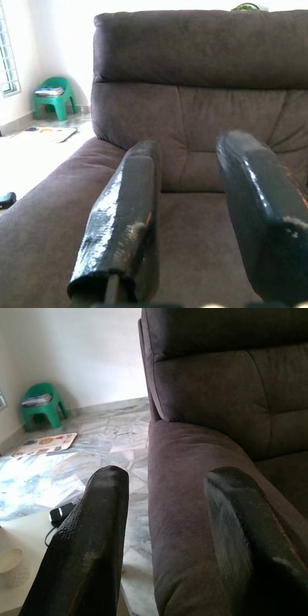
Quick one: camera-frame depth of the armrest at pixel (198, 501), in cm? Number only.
41.8
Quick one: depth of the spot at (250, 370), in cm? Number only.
73.0
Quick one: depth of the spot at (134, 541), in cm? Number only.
115.2
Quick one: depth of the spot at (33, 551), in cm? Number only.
71.3
